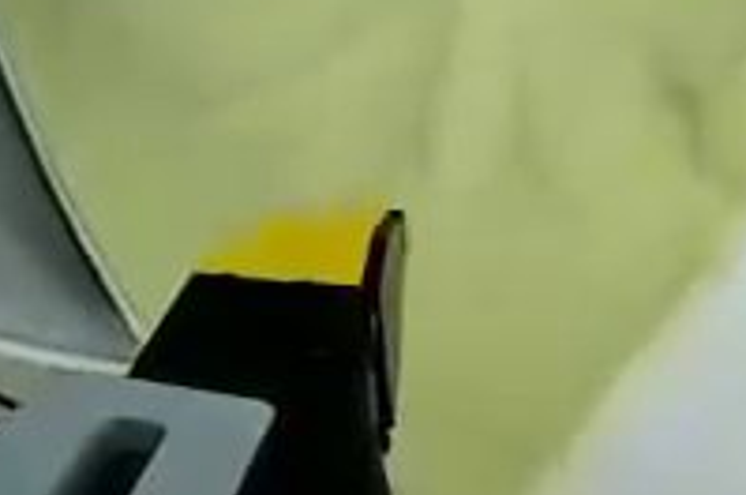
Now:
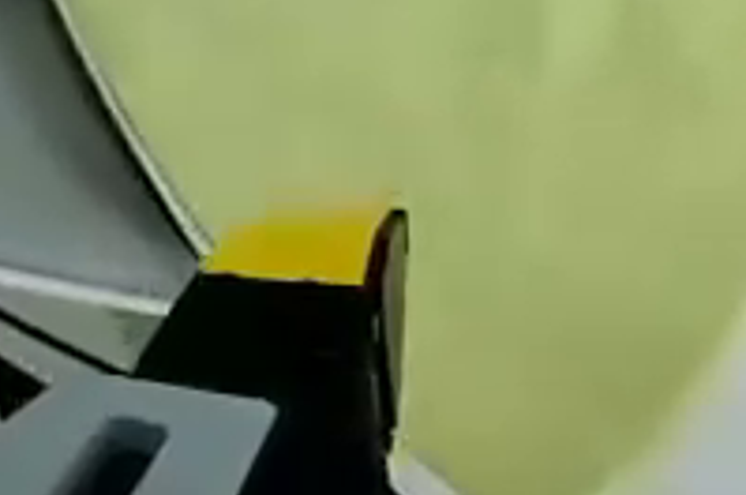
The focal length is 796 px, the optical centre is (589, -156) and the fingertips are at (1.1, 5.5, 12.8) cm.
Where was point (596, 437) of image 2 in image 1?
out of view
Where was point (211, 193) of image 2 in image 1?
[137, 265]
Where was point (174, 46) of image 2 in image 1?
[104, 122]
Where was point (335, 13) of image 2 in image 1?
[250, 105]
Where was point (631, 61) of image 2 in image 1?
[518, 168]
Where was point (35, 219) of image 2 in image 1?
out of view
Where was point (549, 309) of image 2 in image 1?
[427, 395]
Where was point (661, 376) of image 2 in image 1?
[523, 462]
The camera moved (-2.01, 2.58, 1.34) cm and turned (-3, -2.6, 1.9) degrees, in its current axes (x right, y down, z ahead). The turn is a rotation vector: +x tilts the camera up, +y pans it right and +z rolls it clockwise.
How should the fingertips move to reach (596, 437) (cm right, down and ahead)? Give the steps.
Match in image 1: out of view, so can't triangulate
Depth by eye: about 13.1 cm
Right of the camera: about 0.2 cm
Down from the camera: about 12.2 cm
From the fingertips = (right, down, depth) - fingertips = (0.2, 12.2, 13.1) - (1.1, 5.5, 12.8) = (-0.9, 6.7, 0.3) cm
Would the fingertips close on that exact spot? no
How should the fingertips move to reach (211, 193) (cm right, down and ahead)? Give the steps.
Match in image 1: (137, 265)
Lens distortion: too large to triangulate
Depth by eye: about 19.3 cm
Right of the camera: about -10.8 cm
Down from the camera: about 9.9 cm
From the fingertips = (right, down, depth) - fingertips = (-10.8, 9.9, 19.3) - (1.1, 5.5, 12.8) = (-11.9, 4.4, 6.5) cm
Would the fingertips close on that exact spot? no
